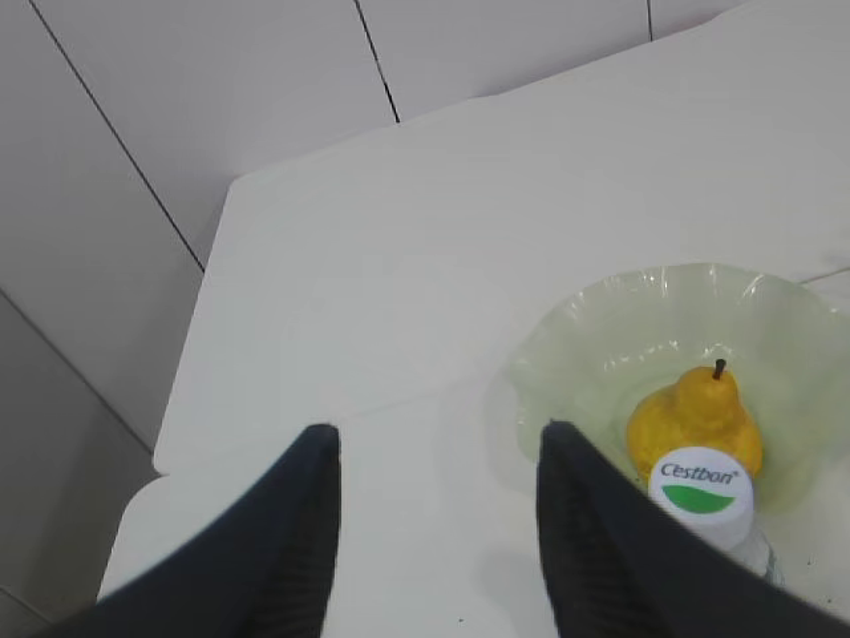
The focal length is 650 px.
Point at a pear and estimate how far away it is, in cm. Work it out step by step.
Pixel: (697, 411)
Edge pixels: (635, 463), (747, 412)
Span in pixels = sqrt((747 - 635)^2 + (463 - 412)^2) = 123 px
Real span: about 7.0 cm
Depth = focal length * real span / span in pixels = 650 * 7.0 / 123 = 37.0 cm
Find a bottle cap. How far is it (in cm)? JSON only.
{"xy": [700, 485], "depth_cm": 21.6}
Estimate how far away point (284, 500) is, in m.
0.089
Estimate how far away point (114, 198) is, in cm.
103.4
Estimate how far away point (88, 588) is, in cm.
111.4
